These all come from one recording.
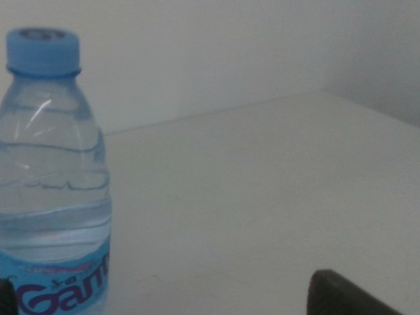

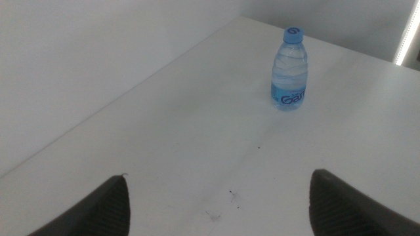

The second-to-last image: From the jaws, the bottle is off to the left as seen in the photo.
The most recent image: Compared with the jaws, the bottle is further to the right in the image.
